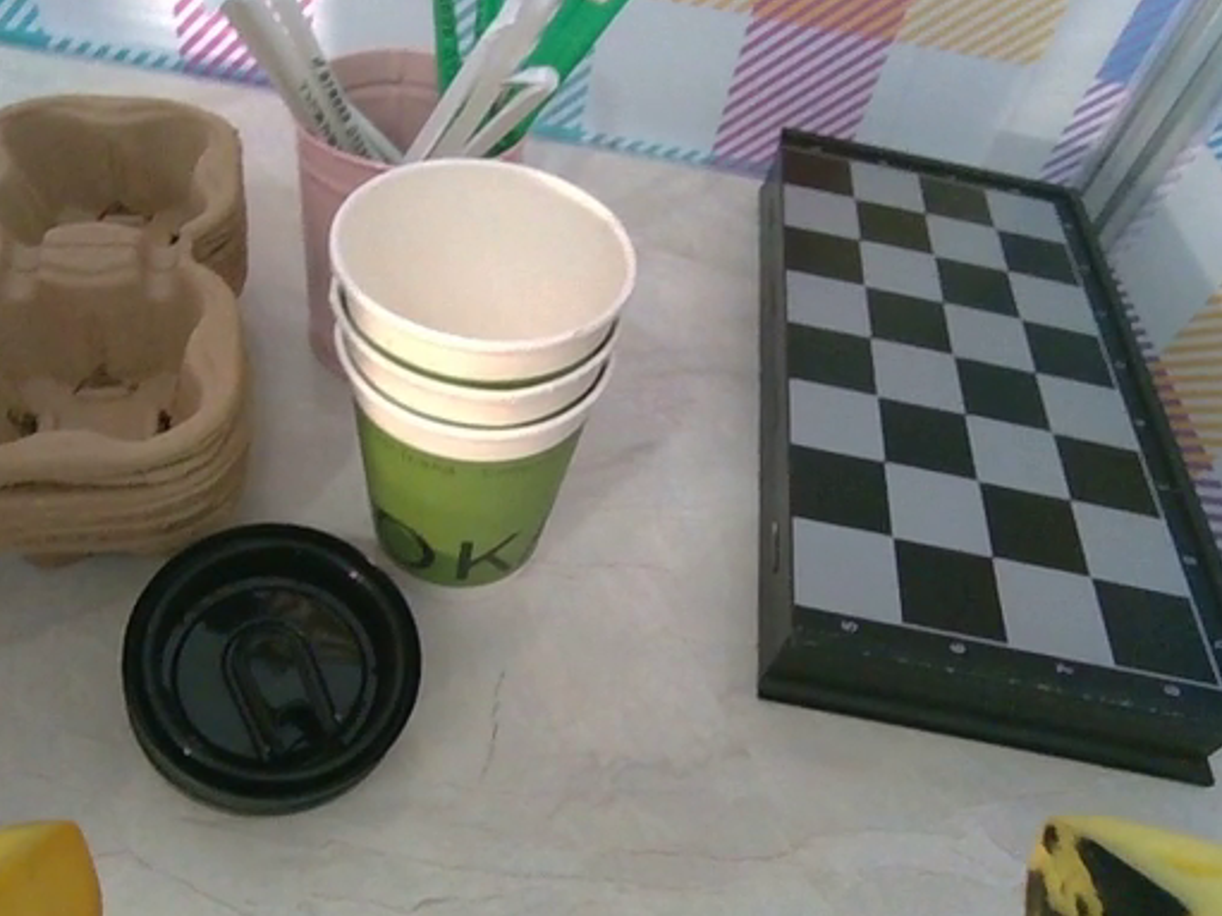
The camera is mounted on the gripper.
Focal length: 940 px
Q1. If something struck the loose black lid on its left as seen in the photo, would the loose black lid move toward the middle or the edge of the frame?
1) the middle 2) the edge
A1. 1

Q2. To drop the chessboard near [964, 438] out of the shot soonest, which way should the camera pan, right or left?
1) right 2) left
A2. 2

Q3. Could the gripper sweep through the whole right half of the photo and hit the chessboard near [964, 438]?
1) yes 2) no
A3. 1

